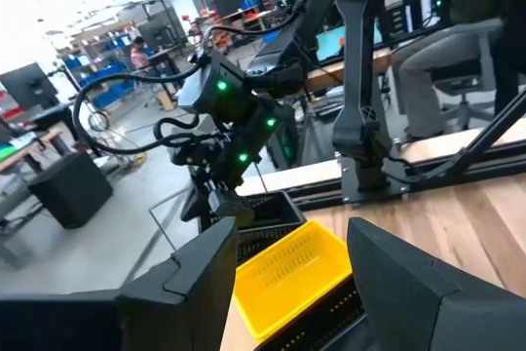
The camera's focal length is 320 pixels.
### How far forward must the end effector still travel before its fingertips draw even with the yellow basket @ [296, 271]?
27.4 centimeters

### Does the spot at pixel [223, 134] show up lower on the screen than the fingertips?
no

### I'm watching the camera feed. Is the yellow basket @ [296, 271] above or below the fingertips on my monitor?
below

